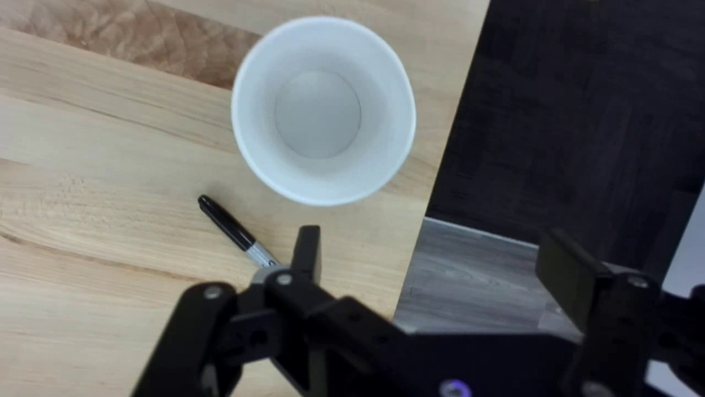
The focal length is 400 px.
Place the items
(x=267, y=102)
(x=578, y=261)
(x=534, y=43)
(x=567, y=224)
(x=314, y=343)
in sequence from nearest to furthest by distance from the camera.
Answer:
(x=314, y=343) < (x=578, y=261) < (x=267, y=102) < (x=534, y=43) < (x=567, y=224)

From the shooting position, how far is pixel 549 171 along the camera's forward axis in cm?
128.1

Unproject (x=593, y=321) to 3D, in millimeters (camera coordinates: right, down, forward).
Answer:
(54, 28, 92)

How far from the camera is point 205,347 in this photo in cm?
8.8

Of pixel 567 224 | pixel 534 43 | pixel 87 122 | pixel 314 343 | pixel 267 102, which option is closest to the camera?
pixel 314 343

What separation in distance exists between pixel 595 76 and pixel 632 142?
254 mm

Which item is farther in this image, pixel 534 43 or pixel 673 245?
pixel 673 245

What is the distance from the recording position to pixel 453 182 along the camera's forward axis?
4.073 ft

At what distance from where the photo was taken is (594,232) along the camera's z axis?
1350mm

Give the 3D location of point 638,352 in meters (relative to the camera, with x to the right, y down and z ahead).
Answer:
(0.057, 0.031, 0.082)

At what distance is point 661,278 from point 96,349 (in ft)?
5.59

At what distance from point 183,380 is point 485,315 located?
1.41 metres

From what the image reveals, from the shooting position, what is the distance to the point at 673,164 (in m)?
1.34

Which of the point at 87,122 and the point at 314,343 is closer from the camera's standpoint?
the point at 314,343

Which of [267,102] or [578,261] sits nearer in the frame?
[578,261]

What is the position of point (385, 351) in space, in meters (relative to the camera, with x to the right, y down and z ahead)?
(0.006, 0.031, 0.081)

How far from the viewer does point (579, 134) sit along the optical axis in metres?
1.27

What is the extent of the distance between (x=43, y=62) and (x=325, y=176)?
0.20 meters

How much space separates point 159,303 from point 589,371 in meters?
0.31

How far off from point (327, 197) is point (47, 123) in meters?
0.21

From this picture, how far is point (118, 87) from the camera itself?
0.28m

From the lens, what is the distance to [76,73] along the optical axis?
0.27 meters

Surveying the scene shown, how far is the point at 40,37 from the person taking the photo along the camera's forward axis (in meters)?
0.26
